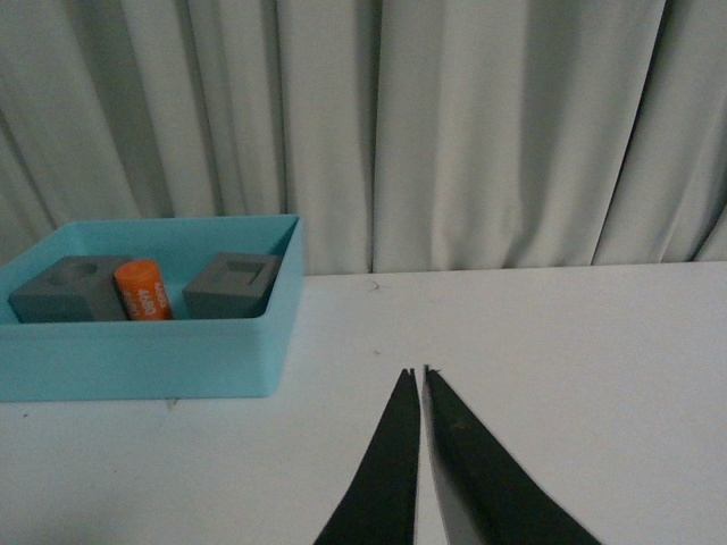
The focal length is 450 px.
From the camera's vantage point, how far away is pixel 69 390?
0.45 meters

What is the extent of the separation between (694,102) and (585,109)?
0.412 ft

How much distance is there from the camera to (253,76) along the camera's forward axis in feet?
1.67

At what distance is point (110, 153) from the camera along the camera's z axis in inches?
22.35

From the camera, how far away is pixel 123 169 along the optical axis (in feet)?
1.92

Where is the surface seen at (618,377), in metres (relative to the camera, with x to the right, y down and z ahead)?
(0.268, 0.105, 0.473)

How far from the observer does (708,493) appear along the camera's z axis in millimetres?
360

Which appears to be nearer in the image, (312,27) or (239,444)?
(239,444)

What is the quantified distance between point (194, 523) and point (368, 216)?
0.42m

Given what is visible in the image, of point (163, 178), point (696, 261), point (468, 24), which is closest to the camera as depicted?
point (468, 24)

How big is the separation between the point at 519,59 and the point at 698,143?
10.00 inches

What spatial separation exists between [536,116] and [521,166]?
6.6cm

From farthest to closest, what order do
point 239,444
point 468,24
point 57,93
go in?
1. point 57,93
2. point 468,24
3. point 239,444

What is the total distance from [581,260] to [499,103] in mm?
269

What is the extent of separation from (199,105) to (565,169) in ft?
1.52

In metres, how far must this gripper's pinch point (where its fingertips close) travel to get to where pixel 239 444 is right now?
0.36

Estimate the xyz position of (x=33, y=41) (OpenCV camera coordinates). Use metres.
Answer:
(-0.360, -0.258, 0.489)

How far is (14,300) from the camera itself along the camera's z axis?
19.20 inches

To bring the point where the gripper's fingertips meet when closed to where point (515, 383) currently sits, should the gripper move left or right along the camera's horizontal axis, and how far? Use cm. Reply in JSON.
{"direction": "right", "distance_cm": 15.0}

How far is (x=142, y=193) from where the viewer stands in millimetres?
608

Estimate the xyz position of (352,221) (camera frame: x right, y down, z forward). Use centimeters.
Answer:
(-1.6, -7.7, 62.6)

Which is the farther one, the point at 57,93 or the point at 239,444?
the point at 57,93

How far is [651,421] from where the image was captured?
421 millimetres

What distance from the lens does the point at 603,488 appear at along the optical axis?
366 mm

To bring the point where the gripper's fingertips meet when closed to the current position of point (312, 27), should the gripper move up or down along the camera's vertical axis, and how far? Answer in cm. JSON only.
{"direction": "up", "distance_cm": 29.6}

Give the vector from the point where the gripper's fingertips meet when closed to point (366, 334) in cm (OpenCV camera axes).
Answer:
(-0.5, 4.5, 44.4)

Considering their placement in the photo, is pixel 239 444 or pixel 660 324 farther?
pixel 660 324
